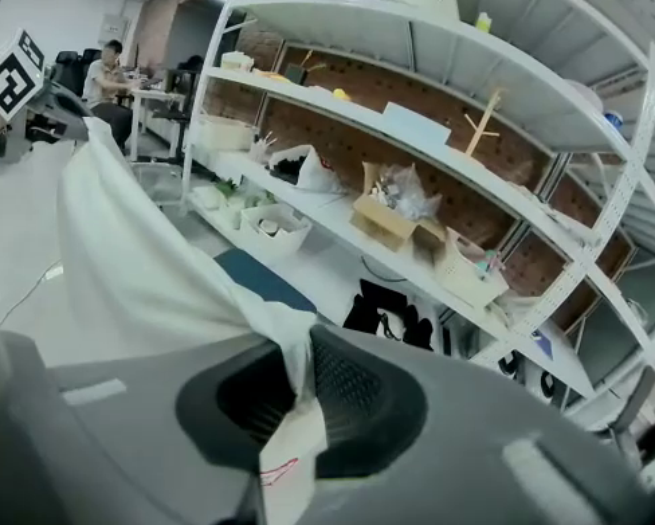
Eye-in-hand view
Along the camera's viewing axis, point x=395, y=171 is 78.6 cm out.
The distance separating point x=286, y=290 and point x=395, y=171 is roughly 65.1 cm.
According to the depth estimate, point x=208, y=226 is 120.7 cm from the camera.
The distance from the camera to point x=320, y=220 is 80.6 cm.
